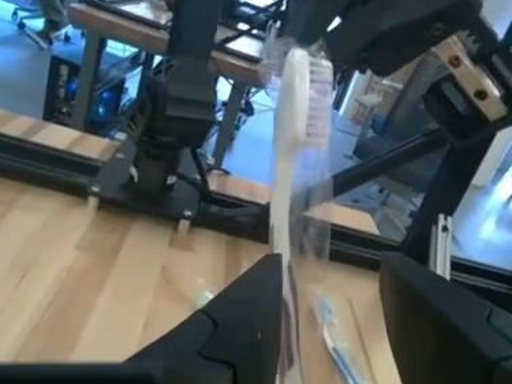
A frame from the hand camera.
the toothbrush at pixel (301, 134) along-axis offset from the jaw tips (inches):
1.4
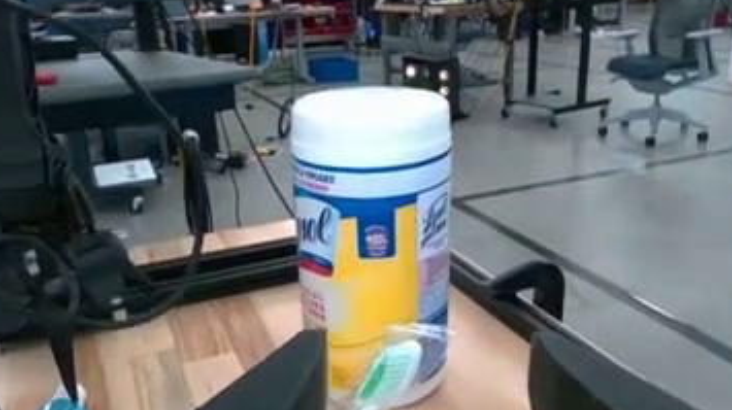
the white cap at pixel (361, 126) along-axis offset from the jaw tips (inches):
12.3
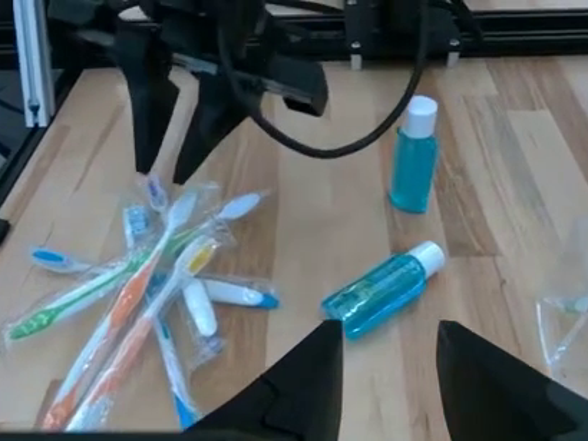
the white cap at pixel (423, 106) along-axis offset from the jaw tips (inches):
9.2
